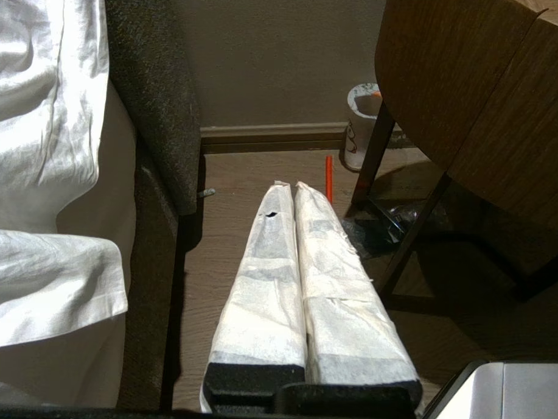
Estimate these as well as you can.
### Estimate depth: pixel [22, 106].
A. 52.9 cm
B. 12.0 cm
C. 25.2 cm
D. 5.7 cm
C. 25.2 cm

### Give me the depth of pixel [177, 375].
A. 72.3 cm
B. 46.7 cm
A. 72.3 cm

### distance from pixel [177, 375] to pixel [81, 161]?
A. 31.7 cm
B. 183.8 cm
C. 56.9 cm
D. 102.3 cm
C. 56.9 cm

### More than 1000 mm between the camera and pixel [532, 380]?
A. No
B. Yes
A. No

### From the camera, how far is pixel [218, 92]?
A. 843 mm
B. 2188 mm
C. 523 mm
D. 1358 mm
A. 843 mm

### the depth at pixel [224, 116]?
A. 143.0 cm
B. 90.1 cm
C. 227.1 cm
B. 90.1 cm

